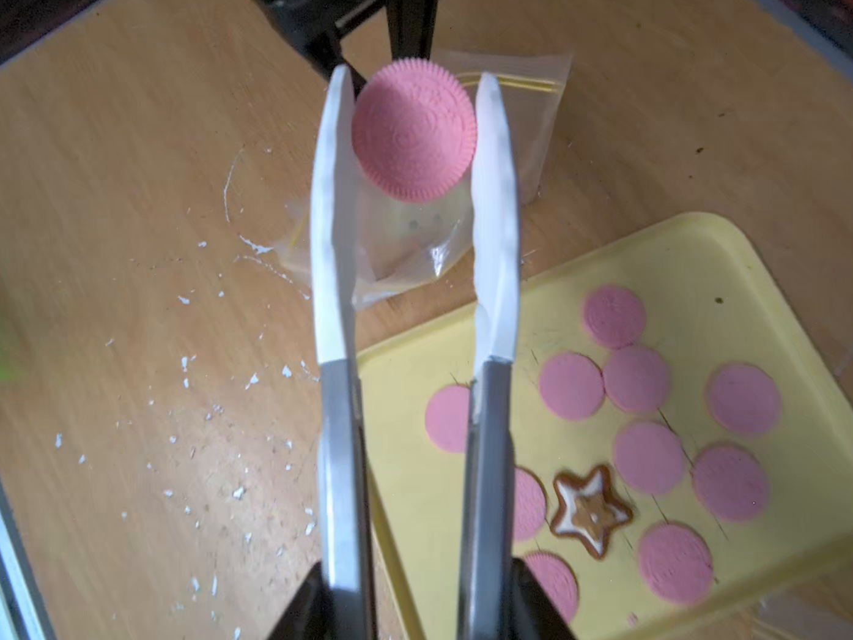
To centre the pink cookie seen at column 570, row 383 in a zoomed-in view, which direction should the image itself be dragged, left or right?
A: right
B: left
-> B: left
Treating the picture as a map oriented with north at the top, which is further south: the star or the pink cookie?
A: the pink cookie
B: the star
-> B: the star
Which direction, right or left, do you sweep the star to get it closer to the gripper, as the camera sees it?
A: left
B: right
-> A: left
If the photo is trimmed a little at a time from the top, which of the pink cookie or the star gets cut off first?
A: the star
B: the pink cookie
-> B: the pink cookie
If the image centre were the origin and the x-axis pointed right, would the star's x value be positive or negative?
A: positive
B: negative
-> A: positive
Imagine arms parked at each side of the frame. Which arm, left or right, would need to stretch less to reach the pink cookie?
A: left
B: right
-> B: right
